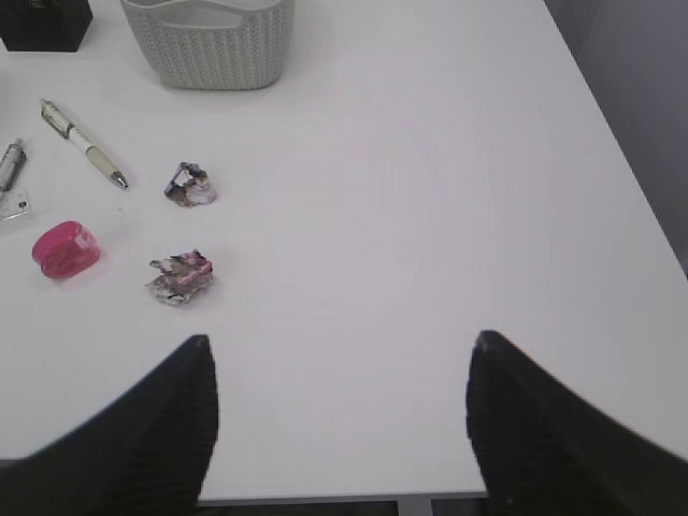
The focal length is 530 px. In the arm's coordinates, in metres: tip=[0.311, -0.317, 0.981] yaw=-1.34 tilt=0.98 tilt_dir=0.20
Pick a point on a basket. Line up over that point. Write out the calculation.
Basket: at (210, 45)
Where the gripper would land: (319, 482)
Error right in the image ≈ -0.099 m
Error up in the image ≈ 0.355 m
Image right, in the arm's axes = (cos(yaw), sin(yaw)) = (cos(-1.34), sin(-1.34)) = (0.229, -0.973)
Image up, in the arm's axes = (-sin(yaw), cos(yaw)) = (0.973, 0.229)
Move = error right × image right + error up × image up = -0.099 × (0.229, -0.973) + 0.355 × (0.973, 0.229) = (0.323, 0.178) m
Target = tip + move = (0.311, -0.317) + (0.323, 0.178) = (0.634, -0.139) m
Length of the move = √(0.323² + 0.178²) = 0.369 m
Lined up to begin with (within 0.02 m)? 0.369 ≥ 0.02, so no
